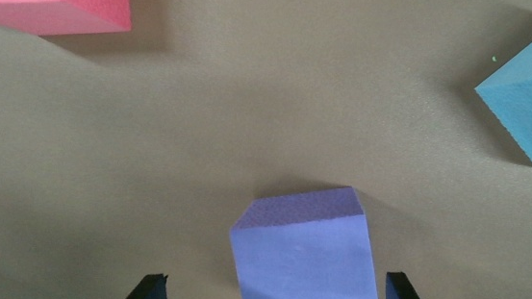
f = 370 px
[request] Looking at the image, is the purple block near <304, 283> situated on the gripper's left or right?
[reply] right
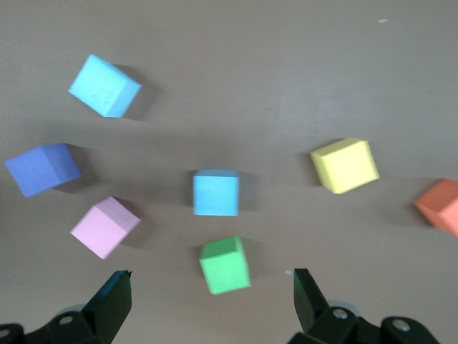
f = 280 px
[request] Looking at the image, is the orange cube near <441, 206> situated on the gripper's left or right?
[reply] right
